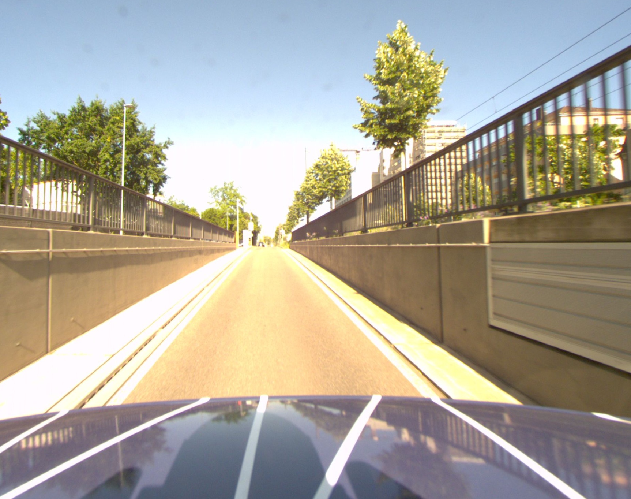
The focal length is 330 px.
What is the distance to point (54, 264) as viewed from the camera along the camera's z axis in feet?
12.4

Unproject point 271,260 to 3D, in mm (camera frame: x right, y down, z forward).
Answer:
(-2418, 570, 17260)

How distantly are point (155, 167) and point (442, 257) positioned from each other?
35542mm

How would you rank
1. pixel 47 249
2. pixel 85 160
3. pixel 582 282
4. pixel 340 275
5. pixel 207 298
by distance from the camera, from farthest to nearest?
pixel 85 160
pixel 340 275
pixel 207 298
pixel 47 249
pixel 582 282

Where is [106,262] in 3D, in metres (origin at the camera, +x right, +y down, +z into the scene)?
(-3.56, 0.24, 5.19)

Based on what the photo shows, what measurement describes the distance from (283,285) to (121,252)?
4.74 meters

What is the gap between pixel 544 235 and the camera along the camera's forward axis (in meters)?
2.92

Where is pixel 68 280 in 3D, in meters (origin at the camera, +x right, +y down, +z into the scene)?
(-3.39, 0.44, 4.11)

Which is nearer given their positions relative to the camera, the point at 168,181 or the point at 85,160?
the point at 85,160

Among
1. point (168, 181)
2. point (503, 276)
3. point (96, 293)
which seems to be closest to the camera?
point (503, 276)

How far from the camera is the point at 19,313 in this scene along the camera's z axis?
324 cm

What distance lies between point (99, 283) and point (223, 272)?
779 centimetres

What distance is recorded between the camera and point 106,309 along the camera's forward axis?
17.2ft

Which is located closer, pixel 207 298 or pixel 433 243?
pixel 433 243

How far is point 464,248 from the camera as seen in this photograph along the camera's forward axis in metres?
3.90

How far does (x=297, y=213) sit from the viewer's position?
38328 millimetres

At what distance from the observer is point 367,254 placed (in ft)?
24.0

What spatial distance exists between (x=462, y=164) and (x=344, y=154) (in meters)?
15.2

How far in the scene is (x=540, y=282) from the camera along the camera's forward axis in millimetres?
2899

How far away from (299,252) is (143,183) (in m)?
22.0

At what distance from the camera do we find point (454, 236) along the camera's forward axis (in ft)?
15.4

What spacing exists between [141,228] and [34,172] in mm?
3706

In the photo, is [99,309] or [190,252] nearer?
[99,309]
